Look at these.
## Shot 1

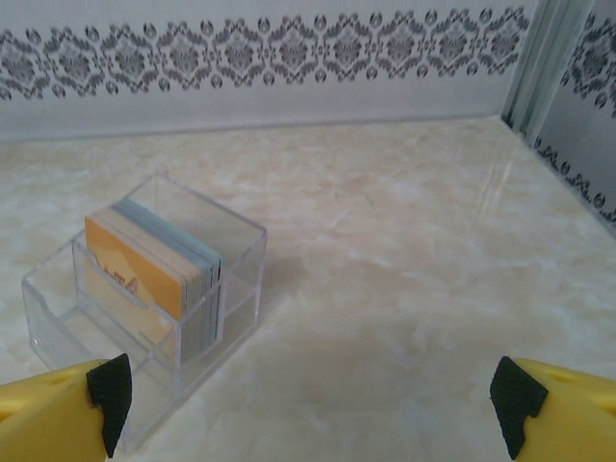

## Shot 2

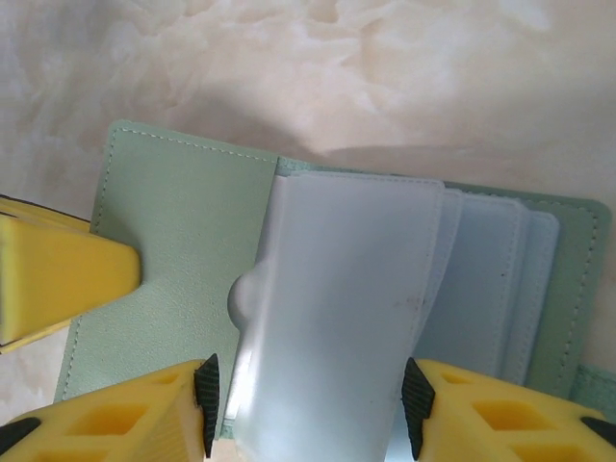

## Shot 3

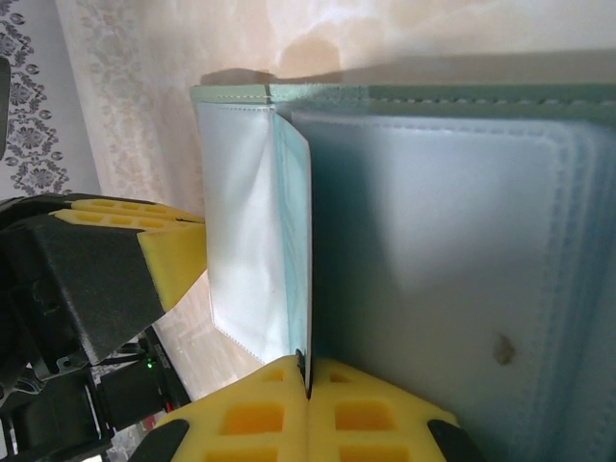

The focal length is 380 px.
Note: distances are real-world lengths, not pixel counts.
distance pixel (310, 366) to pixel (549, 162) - 57 millimetres
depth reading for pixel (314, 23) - 85 millimetres
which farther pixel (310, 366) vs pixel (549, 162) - pixel (310, 366)
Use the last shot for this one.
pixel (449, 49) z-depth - 60 millimetres
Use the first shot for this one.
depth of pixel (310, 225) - 309 millimetres
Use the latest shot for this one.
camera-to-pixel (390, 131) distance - 68 millimetres
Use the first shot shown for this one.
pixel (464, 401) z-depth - 201 millimetres
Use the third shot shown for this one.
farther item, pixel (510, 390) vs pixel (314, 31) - pixel (314, 31)
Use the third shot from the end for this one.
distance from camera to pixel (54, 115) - 439 millimetres
